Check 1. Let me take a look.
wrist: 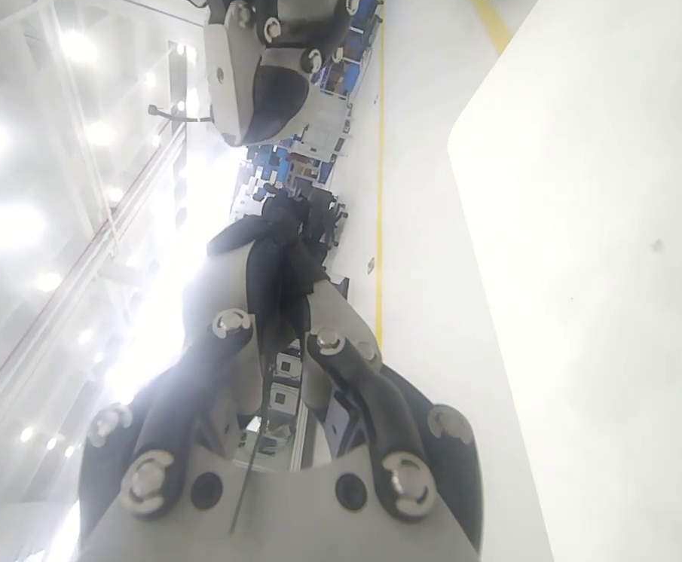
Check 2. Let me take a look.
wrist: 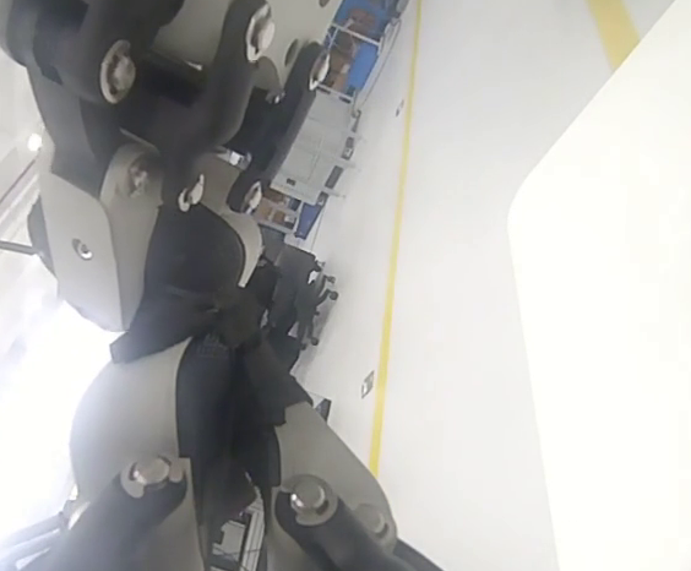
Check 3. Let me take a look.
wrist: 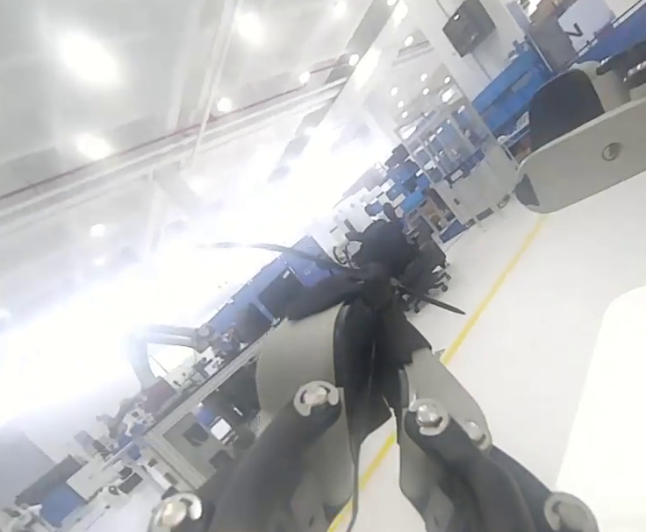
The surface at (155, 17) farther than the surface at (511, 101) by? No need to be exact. Around 2.8 m.
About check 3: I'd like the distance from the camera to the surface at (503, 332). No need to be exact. Around 2.4 m.
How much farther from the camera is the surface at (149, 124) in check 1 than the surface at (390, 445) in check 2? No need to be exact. 7.2 m.
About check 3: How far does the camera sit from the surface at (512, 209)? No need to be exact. Around 5.5 m.
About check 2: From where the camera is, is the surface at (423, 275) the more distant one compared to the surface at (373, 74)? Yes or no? No.
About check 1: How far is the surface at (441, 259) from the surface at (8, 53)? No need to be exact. Around 9.4 m.
